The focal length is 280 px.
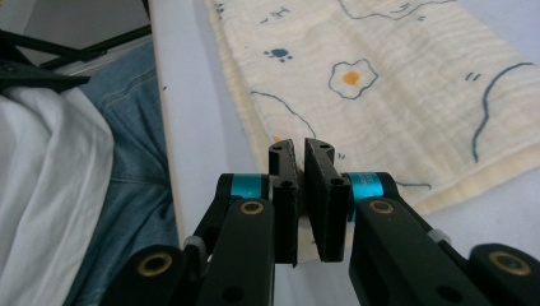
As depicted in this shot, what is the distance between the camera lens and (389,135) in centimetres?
14.0

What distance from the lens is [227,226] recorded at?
0.06m

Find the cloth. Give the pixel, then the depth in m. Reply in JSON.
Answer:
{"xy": [395, 83], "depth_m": 0.154}

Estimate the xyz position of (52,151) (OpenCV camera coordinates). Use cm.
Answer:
(-18.8, -0.1, 23.8)

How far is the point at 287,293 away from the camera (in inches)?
4.60

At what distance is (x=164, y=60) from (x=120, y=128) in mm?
142

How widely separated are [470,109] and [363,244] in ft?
0.38

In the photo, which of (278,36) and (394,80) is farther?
(278,36)

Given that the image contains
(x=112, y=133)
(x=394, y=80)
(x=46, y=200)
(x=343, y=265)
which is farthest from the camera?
(x=112, y=133)

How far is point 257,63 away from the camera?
188mm

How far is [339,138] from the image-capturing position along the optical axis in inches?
5.75

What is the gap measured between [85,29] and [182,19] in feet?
5.71

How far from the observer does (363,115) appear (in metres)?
0.15

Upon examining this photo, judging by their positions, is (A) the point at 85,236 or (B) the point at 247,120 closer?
(B) the point at 247,120

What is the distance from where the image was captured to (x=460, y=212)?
116 mm

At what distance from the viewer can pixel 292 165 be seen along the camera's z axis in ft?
0.30

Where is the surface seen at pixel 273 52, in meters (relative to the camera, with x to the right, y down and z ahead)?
(0.002, -0.068, 0.189)
